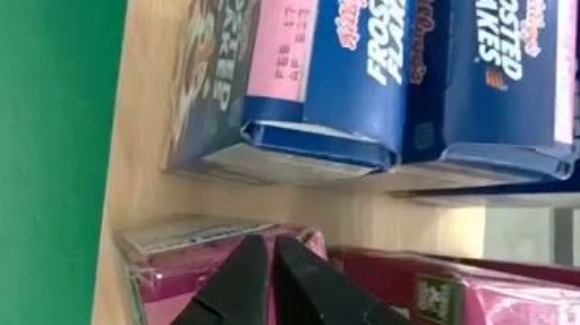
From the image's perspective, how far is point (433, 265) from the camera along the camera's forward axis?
0.483 feet

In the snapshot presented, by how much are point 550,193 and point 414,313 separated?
2.64 inches

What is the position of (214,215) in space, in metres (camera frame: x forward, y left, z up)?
(0.230, 0.035, -0.024)

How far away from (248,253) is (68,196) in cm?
28.8

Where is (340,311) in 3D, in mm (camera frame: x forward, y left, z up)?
(72, -7, -21)

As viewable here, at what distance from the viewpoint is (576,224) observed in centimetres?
162.7

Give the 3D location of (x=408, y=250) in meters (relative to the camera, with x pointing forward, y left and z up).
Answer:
(0.267, -0.059, -0.044)

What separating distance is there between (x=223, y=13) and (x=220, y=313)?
4.21 inches

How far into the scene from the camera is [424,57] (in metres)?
0.145

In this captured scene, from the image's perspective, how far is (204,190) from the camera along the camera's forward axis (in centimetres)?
23.1

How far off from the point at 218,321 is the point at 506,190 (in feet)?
0.499

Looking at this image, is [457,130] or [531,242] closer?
[457,130]

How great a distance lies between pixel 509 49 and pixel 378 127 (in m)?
0.043

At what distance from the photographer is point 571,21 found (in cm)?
14.8

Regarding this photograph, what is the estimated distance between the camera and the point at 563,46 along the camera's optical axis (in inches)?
5.70

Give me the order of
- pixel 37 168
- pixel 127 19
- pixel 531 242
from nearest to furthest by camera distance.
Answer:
pixel 127 19 < pixel 37 168 < pixel 531 242

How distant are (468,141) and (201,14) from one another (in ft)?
0.341

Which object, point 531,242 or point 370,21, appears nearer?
point 370,21

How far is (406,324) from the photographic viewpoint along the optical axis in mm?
69

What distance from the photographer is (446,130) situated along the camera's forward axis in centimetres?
13.4

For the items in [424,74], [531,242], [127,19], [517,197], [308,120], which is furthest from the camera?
[531,242]

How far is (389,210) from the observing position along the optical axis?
26.6 centimetres
